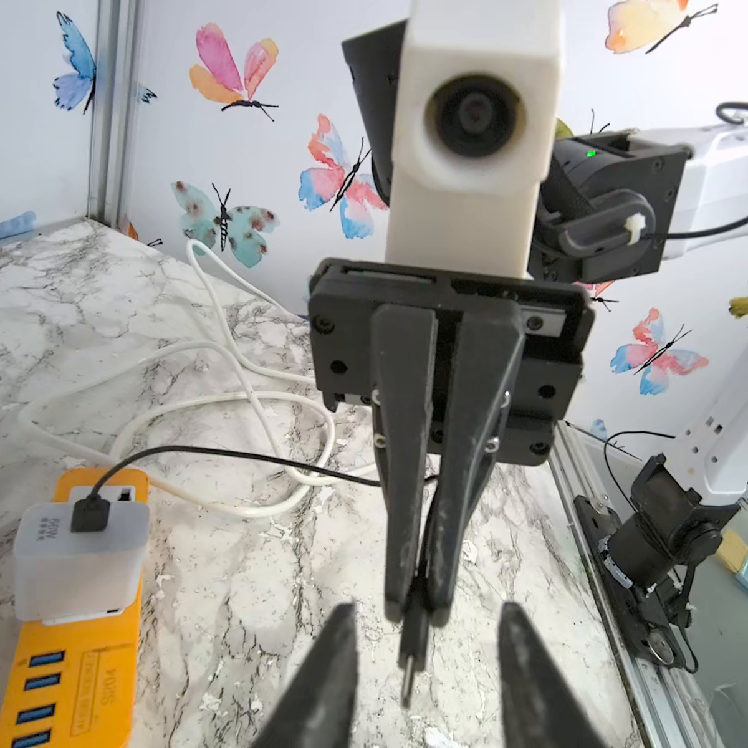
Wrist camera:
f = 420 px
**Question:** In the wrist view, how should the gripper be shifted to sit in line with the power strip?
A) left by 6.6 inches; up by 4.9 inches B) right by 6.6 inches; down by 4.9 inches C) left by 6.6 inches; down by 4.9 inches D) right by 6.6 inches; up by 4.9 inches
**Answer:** C)

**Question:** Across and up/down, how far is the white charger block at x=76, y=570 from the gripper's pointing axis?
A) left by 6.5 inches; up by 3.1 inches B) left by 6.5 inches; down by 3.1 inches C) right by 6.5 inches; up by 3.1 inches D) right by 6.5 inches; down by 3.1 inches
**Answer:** B)

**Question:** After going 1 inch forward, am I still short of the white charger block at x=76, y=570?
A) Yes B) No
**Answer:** A)

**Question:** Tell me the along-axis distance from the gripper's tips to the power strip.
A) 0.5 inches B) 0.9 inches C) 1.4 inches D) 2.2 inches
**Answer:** D)

